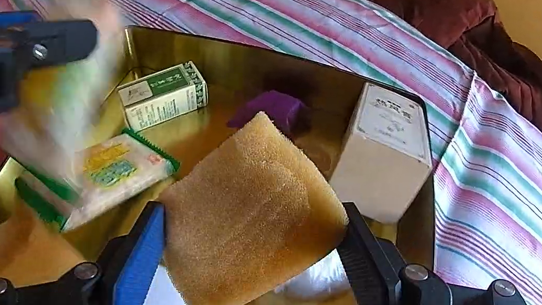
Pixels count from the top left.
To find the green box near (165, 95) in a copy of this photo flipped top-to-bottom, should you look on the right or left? Left
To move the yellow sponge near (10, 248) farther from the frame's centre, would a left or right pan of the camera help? Right
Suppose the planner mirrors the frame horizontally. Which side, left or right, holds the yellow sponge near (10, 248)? Right
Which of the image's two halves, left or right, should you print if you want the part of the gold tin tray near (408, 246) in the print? Right
